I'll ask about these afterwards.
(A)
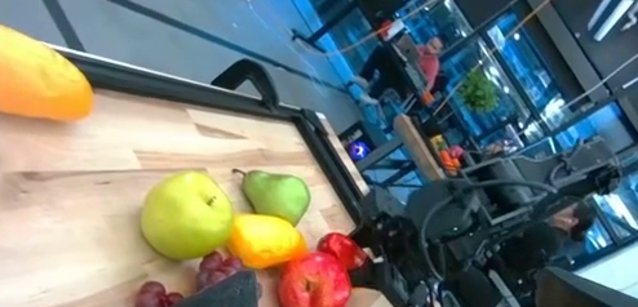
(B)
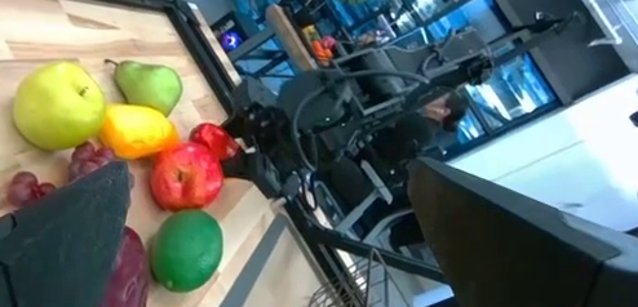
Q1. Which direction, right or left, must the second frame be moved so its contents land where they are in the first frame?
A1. Right.

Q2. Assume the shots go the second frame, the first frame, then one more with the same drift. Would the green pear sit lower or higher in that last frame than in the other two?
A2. Lower.

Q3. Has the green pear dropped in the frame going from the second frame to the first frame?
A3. Yes.

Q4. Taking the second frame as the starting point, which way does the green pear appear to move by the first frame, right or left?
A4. Right.

